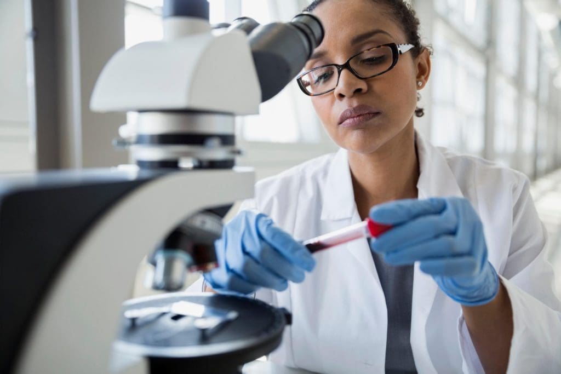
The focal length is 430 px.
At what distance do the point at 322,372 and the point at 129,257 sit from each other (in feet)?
2.46

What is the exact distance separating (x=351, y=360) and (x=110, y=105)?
2.72 feet

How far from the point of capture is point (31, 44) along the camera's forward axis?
1158mm

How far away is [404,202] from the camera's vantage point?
2.29 ft

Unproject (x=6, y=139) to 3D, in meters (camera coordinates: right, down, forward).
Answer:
(-0.76, -0.13, 1.20)

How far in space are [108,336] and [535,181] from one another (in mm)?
11365

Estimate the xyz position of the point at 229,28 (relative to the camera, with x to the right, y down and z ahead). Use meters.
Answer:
(-0.08, -0.24, 0.64)

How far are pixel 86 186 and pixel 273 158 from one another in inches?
92.7

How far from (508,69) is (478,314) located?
28.1ft

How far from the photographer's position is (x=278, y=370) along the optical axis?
83 cm

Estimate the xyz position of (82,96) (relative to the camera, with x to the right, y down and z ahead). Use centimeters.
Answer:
(-53, -24, 116)

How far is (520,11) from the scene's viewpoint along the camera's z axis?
8.34 m

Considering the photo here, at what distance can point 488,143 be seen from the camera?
6.25 metres

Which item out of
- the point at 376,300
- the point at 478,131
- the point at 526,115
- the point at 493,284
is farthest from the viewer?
the point at 526,115

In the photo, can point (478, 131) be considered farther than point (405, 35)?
Yes

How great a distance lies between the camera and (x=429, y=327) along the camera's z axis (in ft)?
3.31

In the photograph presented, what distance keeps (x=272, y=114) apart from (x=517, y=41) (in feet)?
24.3

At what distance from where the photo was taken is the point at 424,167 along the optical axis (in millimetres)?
1207

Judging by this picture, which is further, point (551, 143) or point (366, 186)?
point (551, 143)

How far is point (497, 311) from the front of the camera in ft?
2.77

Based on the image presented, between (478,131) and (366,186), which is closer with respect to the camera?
(366,186)

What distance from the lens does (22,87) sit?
120 cm

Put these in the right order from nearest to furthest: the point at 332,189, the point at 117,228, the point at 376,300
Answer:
the point at 117,228
the point at 376,300
the point at 332,189
